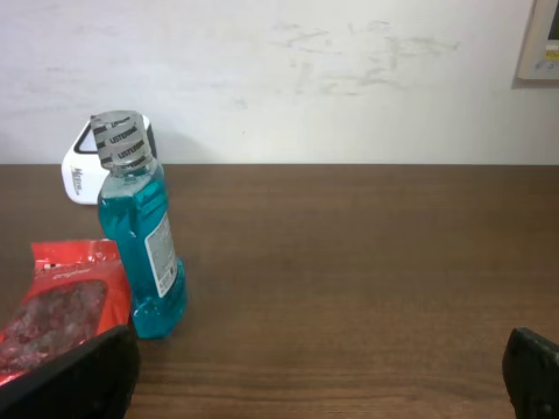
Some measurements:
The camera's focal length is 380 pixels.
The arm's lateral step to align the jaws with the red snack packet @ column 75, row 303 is 7.5 in to the left.
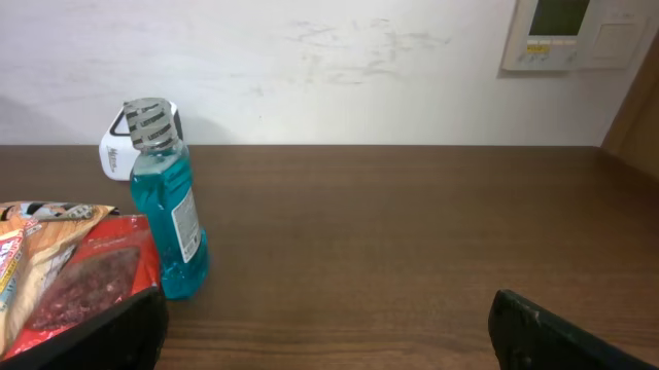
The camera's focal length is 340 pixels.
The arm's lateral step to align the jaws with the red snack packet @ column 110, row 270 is 7.4 in to the left.
